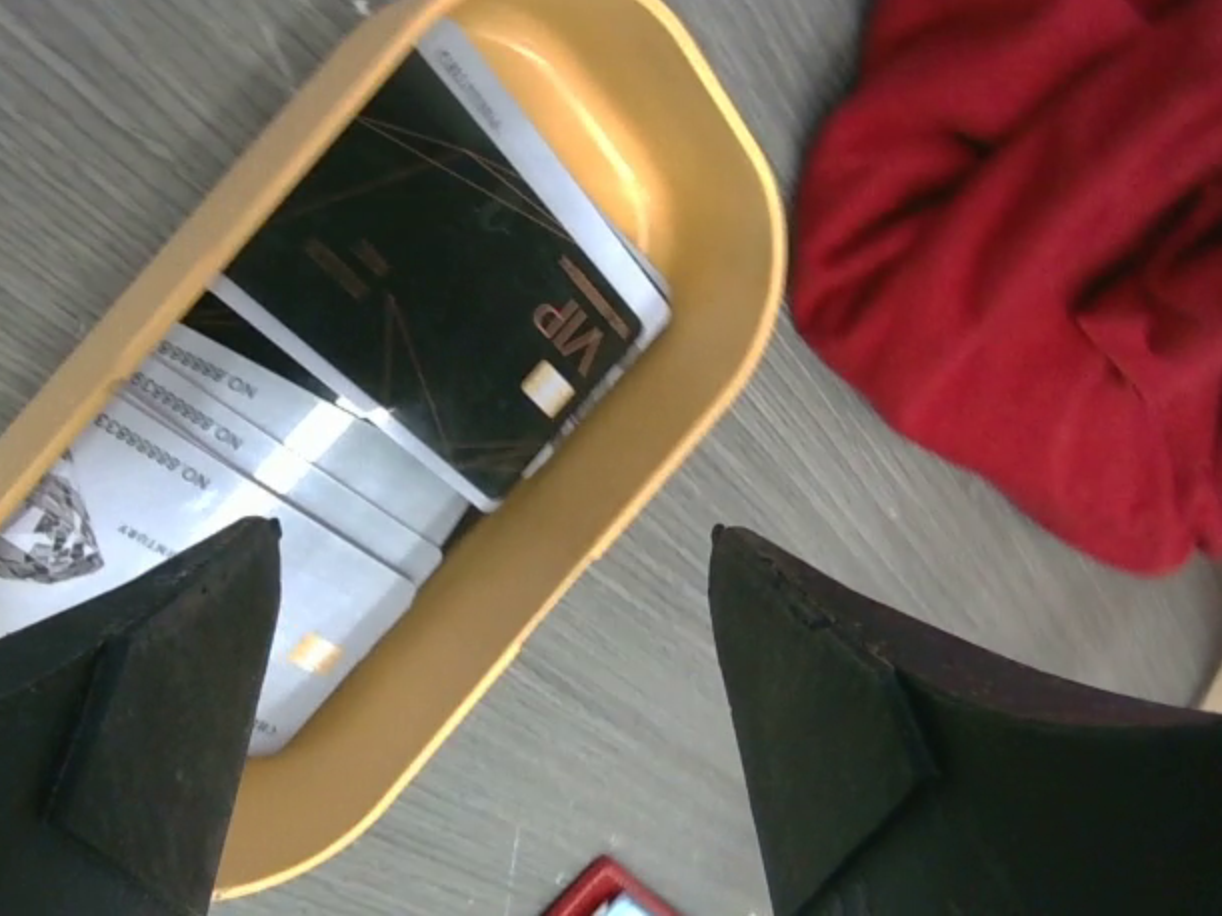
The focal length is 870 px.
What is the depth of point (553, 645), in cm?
25.0
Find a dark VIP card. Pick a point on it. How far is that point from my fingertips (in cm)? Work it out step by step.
Where the fingertips would meet: at (491, 545), depth ≈ 14.9 cm
Dark VIP card: at (415, 277), depth ≈ 17.0 cm
Forward = object depth − fingertip depth = 17.0 − 14.9 = 2.1 cm
Right of the fingertips ≈ -1.5 cm
Down from the fingertips ≈ -5.0 cm
Straight-line distance = √(forward² + right² + down²) = √(2.1² + (-1.5)² + (-5.0)²) = 5.6 cm
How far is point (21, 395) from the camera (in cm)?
16.6
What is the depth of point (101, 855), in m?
0.09
